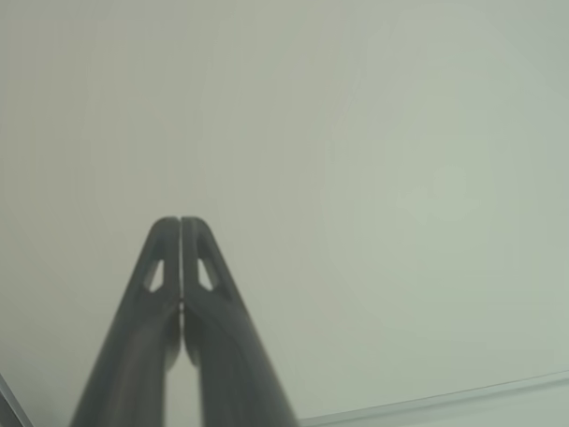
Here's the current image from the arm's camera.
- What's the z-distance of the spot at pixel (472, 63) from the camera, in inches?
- Approximately 25.5 inches.
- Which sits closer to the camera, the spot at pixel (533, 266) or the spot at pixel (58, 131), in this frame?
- The spot at pixel (58, 131) is nearer.
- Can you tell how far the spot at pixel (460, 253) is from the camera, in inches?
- 31.6 inches or so.
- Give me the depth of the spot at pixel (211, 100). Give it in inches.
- It's about 23.6 inches away.
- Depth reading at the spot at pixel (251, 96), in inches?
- About 24.0 inches from the camera.
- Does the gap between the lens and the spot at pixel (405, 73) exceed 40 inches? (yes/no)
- No
